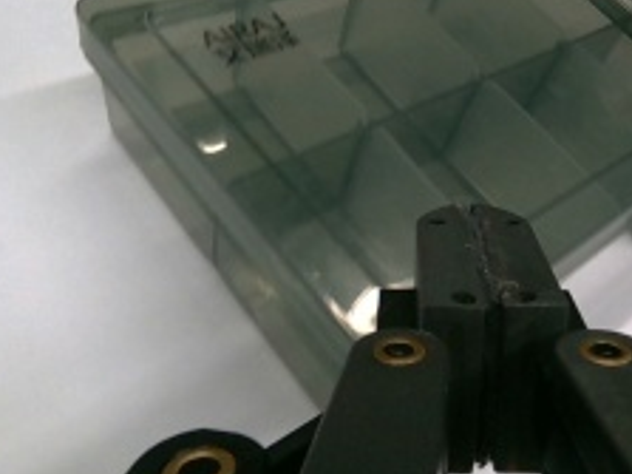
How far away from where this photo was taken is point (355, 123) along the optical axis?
17.6 cm

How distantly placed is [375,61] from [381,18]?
1.8 centimetres

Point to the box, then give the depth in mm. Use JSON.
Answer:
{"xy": [395, 131], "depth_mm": 189}

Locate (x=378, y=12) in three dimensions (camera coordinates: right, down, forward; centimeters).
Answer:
(2.3, -7.9, 21.8)

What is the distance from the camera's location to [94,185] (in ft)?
0.66

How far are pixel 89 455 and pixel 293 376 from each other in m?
0.05

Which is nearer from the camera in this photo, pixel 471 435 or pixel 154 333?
pixel 471 435

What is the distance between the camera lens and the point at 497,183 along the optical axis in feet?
0.68

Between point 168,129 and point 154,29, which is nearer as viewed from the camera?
point 168,129

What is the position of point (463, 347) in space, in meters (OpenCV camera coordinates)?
(0.020, 0.015, 0.081)

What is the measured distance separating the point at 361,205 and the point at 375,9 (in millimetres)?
93

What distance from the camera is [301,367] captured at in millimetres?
168

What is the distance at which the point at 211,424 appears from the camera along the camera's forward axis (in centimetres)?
16.6

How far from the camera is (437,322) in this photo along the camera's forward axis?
0.271 feet

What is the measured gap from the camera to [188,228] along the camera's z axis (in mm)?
192

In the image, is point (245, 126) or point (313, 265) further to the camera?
point (245, 126)

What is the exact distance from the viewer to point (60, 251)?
0.19 meters

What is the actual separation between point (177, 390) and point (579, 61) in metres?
0.17
